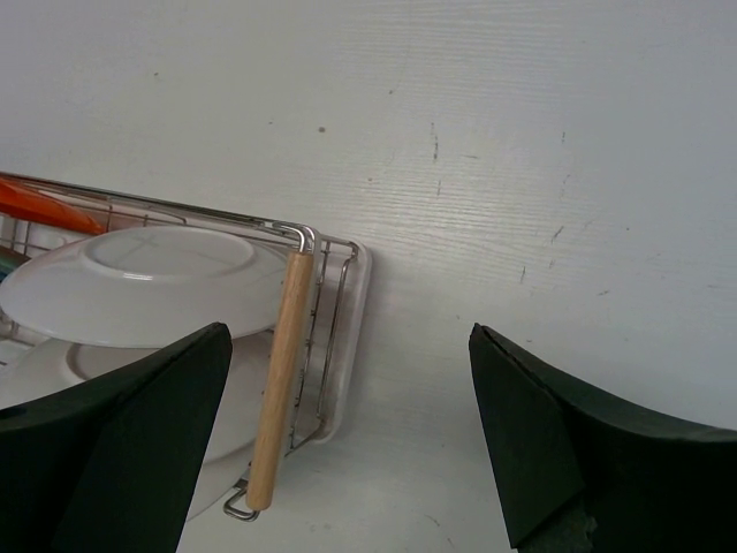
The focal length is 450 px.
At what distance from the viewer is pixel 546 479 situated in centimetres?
8.8

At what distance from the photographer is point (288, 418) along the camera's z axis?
255mm

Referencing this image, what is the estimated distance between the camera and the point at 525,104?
0.378 m

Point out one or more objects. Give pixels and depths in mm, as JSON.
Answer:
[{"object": "white plate", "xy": [144, 282], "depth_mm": 263}]

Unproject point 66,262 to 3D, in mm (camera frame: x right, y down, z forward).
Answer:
(-190, -13, 280)

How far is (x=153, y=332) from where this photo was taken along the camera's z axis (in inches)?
9.43

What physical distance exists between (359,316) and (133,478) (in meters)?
0.315

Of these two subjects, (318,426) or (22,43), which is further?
(22,43)

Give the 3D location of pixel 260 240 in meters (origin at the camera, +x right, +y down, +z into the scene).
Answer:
(-0.093, -0.037, 0.389)

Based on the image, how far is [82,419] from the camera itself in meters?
0.073

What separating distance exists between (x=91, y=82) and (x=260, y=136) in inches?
9.13

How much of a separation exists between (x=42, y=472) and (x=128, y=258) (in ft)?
0.844

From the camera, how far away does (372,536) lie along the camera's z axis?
0.414 meters

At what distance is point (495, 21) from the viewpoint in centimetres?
38.5

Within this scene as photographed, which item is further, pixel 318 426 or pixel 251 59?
pixel 251 59

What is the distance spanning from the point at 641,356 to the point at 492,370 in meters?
0.293

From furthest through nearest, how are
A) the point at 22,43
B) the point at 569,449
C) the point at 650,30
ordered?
the point at 22,43
the point at 650,30
the point at 569,449

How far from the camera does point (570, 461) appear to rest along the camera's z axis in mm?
78
